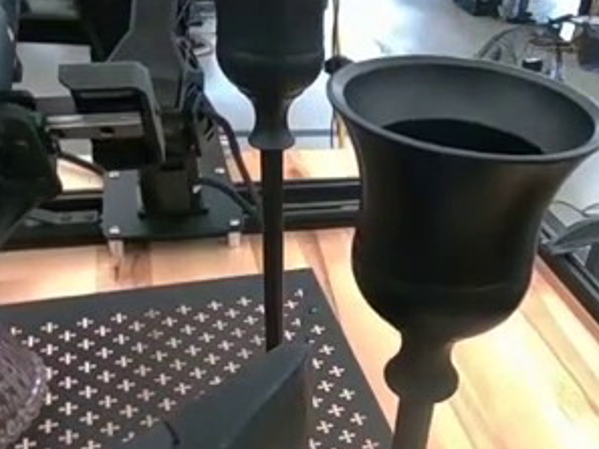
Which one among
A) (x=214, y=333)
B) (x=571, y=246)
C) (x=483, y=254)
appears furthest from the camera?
(x=571, y=246)

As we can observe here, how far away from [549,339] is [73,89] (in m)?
0.441

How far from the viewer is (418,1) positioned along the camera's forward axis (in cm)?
494.3

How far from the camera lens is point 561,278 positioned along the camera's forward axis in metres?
0.626

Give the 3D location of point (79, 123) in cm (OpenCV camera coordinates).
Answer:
(-9.2, -4.3, 30.2)

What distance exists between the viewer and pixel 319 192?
2.375ft

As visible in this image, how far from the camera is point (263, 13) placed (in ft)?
0.464

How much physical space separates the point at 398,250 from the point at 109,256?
0.570 meters

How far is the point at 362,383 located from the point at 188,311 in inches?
4.05

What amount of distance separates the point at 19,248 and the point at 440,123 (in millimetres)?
597

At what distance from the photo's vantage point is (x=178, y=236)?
63.8cm

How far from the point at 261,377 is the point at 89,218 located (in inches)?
23.03

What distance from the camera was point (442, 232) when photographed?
0.082 metres

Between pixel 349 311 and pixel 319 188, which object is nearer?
pixel 349 311

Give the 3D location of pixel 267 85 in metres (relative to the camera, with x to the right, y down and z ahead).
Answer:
(-0.006, -0.031, 0.149)

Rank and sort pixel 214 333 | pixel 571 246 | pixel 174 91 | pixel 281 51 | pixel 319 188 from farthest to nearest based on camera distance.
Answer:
pixel 319 188
pixel 571 246
pixel 174 91
pixel 214 333
pixel 281 51

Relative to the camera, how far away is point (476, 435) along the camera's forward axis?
460 millimetres

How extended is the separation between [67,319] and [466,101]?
0.298 meters

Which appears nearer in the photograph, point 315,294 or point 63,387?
point 63,387

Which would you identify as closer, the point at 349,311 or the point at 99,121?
the point at 99,121

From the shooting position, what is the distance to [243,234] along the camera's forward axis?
0.662 metres

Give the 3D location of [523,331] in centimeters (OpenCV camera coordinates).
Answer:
(20.1, 9.6, 56.1)

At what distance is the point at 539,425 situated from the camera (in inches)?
18.41
